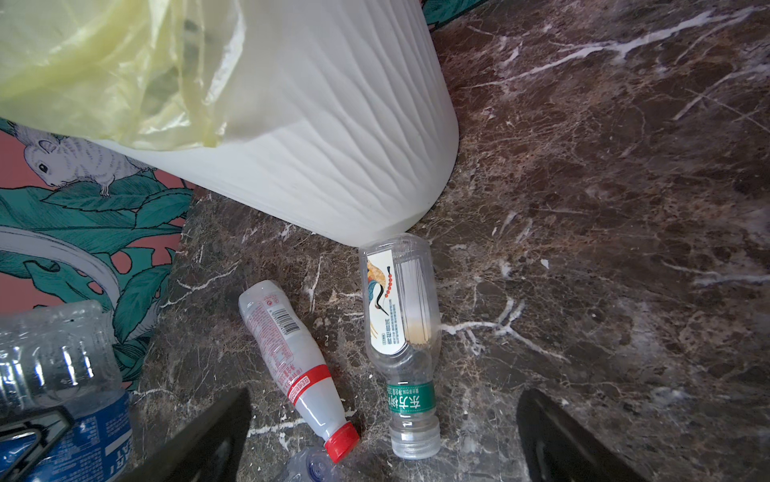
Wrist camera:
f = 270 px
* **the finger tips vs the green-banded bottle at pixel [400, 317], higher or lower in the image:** lower
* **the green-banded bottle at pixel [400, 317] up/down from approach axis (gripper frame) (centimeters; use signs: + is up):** -5.3
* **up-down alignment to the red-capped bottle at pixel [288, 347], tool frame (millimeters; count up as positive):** -126
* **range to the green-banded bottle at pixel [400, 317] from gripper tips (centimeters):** 11.9
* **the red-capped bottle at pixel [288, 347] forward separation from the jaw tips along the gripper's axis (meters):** 0.147
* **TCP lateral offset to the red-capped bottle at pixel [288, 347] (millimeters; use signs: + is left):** 100
